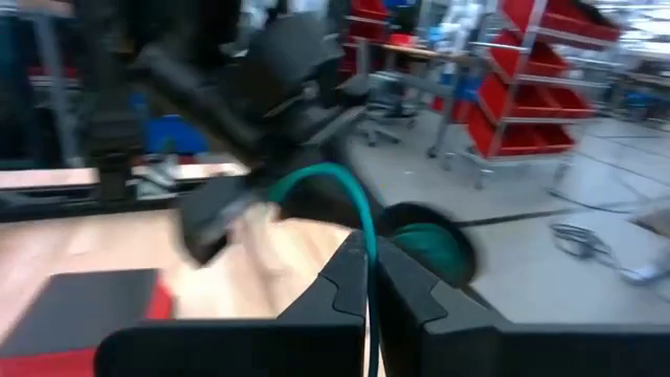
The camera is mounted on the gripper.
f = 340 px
the surface at (423, 31) distance from viewpoint:
387cm
distance the surface at (45, 19) to the surface at (652, 291):
355cm
farther object (the surface at (572, 145) | the surface at (652, 291)):
the surface at (572, 145)
the surface at (535, 184) camera distance:
309cm
closer to viewer the surface at (45, 352) vs the surface at (436, 48):
the surface at (45, 352)
